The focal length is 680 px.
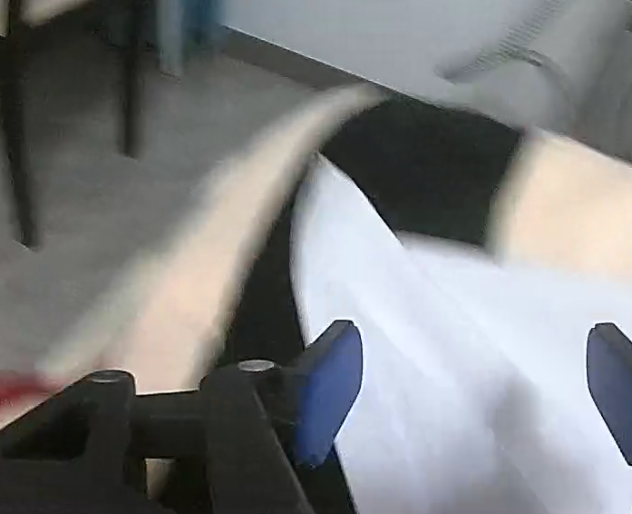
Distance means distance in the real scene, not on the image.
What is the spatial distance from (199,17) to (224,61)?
0.134m

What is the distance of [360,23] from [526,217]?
51.18 inches

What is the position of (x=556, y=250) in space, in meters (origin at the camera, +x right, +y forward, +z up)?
(0.092, 0.251, 0.002)

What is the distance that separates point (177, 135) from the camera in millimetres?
1417

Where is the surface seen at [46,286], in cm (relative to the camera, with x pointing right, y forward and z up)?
(-45.8, 108.3, -5.9)

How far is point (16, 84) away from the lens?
2.942ft

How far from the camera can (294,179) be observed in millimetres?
243

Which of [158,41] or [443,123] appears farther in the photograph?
[158,41]

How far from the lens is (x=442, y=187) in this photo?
0.260 metres

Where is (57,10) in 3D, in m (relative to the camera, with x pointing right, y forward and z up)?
(-0.405, 0.922, 0.348)

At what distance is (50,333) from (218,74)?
837mm

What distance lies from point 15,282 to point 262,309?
39.69 inches

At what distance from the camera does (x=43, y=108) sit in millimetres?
1408

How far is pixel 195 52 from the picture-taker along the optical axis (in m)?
1.665

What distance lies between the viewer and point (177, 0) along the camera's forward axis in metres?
1.479

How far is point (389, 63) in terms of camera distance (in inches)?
58.47

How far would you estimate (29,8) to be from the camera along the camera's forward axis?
2.893 ft

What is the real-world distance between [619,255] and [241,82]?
144.5 centimetres

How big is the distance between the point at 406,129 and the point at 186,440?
21.3 cm
